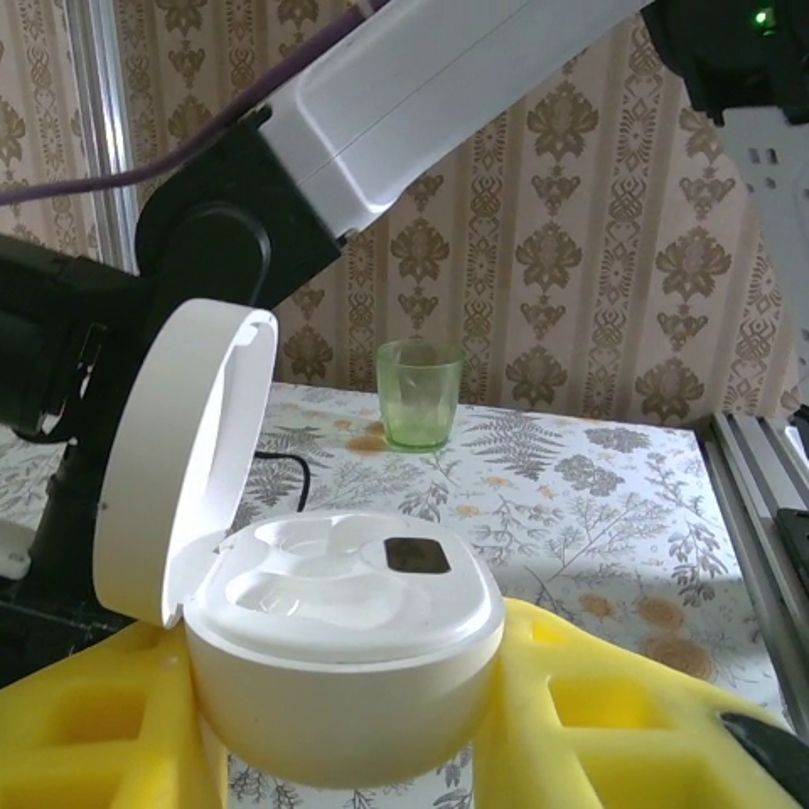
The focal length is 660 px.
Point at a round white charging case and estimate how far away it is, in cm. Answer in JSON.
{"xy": [349, 632], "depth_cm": 6.7}
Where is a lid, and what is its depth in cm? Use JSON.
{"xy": [172, 454], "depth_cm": 6.7}
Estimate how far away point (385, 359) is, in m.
0.62
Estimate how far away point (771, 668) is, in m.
0.37
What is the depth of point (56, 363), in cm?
24.2
